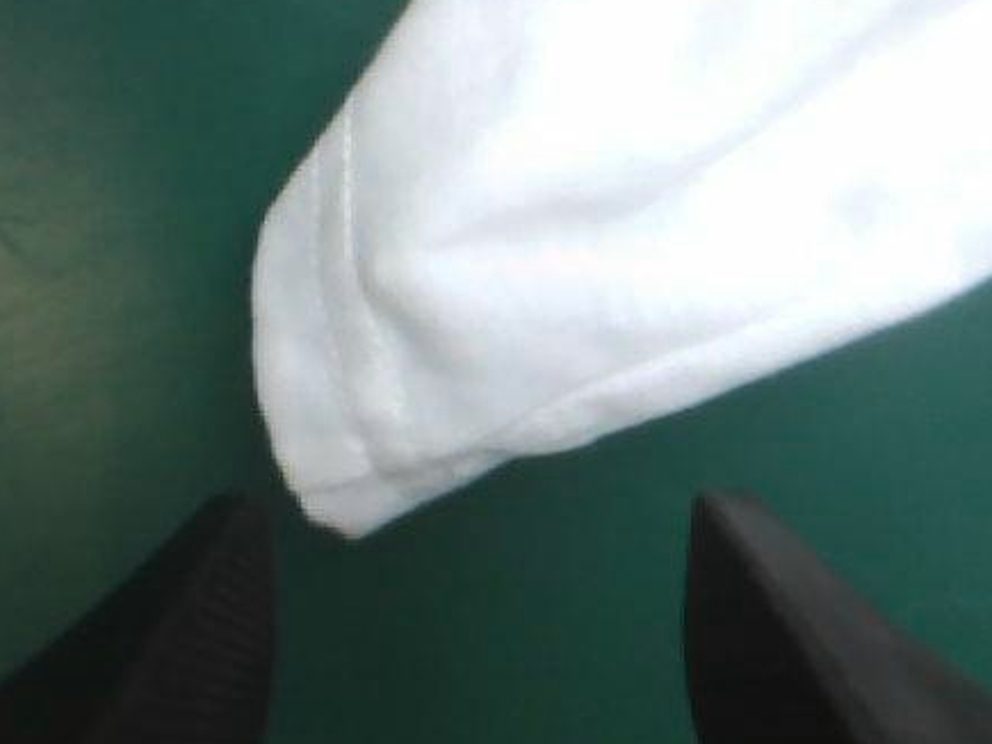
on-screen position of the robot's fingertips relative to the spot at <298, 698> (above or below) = above
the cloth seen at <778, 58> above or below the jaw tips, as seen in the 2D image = above
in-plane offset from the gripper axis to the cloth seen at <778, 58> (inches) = right 1.4 and up 1.9
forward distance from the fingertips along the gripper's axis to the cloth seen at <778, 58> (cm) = 3.9
